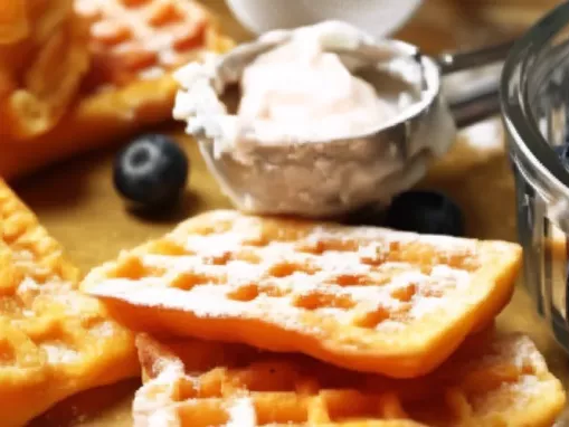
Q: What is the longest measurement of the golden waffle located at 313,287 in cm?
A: 9.0 centimeters
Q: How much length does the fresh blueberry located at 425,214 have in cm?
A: 1.8 centimeters
